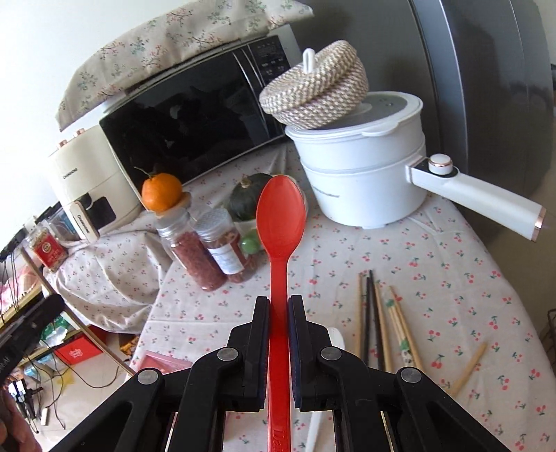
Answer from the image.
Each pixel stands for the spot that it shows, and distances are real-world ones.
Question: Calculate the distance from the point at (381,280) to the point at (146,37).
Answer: Approximately 63.0 centimetres.

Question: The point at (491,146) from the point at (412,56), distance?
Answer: About 27.1 centimetres apart.

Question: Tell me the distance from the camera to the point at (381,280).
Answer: Roughly 33.7 centimetres.

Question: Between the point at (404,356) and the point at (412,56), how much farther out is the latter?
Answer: 13.3 centimetres behind.

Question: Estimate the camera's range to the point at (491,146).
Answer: About 41.1 centimetres from the camera.

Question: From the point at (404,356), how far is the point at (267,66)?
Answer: About 59.6 centimetres, straight-line.

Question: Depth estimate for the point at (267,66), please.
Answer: Approximately 49.1 centimetres.

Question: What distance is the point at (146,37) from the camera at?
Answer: 35.9 centimetres, roughly.

